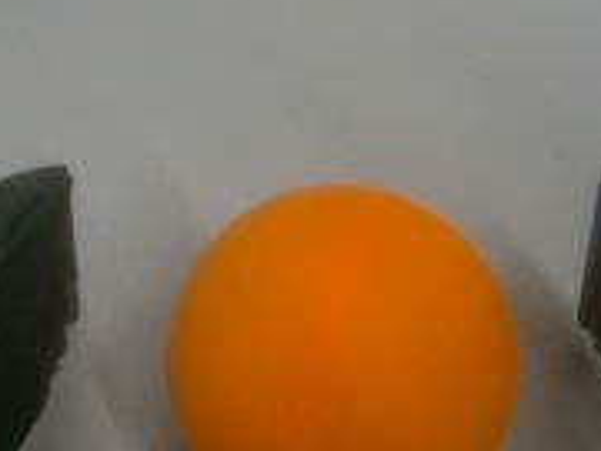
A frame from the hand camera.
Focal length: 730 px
i need the depth for the point at x=505, y=285
No need to be exact. Don't use digits. -> Twelve centimetres.
The point at x=499, y=172 is how far from the camera? No need to be exact. Don't use digits. -> Thirteen centimetres.
Depth check: is the point at x=402, y=5 in front of the point at x=98, y=265 from the camera's point of view? True or false? -> False.
From the camera's point of view, is the point at x=325, y=195 or the point at x=525, y=405 farther away? -> The point at x=525, y=405.
